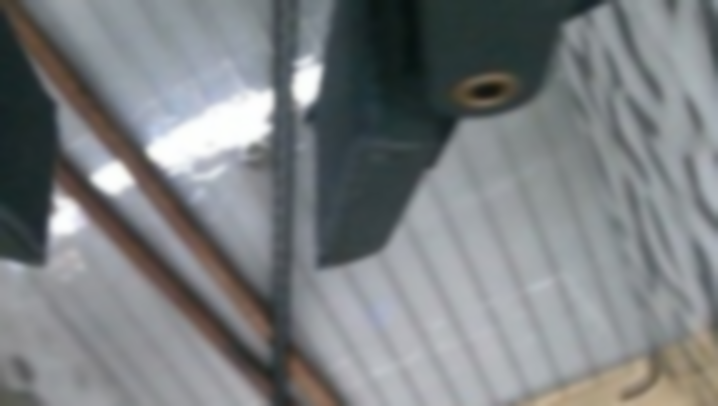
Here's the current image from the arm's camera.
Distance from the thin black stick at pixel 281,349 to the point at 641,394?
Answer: 4.5in
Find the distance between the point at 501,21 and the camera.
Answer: 2.5in
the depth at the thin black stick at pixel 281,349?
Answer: 7.9in
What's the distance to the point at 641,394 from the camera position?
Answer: 9.1in
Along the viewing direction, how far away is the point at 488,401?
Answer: 9.0in
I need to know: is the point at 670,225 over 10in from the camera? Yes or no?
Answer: no
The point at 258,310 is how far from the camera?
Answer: 7.8in
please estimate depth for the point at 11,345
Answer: 6.6in
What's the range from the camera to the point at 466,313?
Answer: 8.3in
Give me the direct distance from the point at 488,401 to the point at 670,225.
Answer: 3.6in
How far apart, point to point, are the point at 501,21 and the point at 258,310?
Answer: 5.8in
